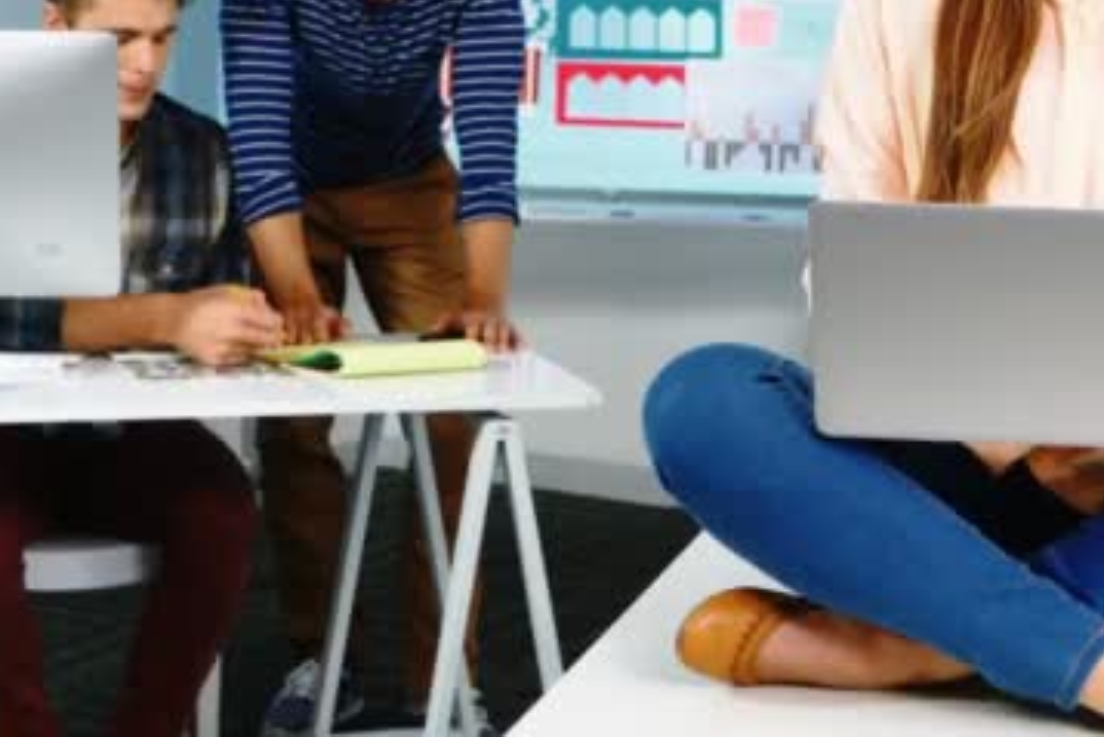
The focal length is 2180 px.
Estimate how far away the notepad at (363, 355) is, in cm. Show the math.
Endpoints: (264, 361), (489, 352)
Physical size ≈ 23.3 cm
Apparent size = sqrt((489 - 264)^2 + (361 - 352)^2) = 225 px
Depth = focal length * physical size / apparent size = 2180 * 23.3 / 225 = 225.8 cm
